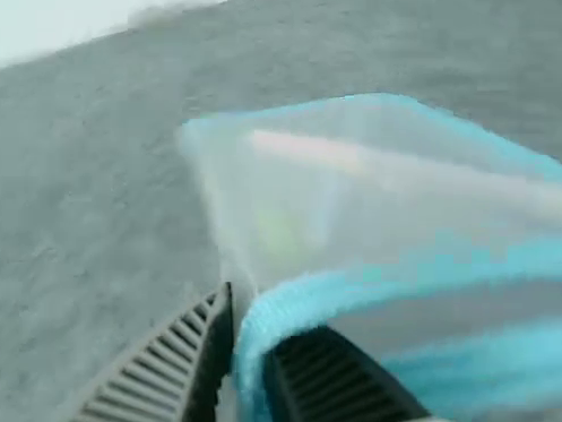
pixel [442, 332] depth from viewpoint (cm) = 19
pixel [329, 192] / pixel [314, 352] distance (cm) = 14
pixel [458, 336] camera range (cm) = 18
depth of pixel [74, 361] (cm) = 21
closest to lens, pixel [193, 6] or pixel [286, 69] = pixel [286, 69]
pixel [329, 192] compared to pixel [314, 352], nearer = pixel [314, 352]
